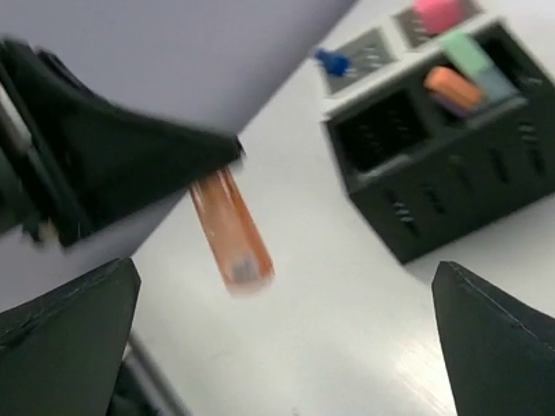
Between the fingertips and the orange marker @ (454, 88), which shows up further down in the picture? the fingertips
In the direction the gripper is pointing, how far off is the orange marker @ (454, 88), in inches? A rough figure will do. 12 inches
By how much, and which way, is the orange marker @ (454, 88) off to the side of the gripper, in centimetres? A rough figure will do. right by 14 centimetres
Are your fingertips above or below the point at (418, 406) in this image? above
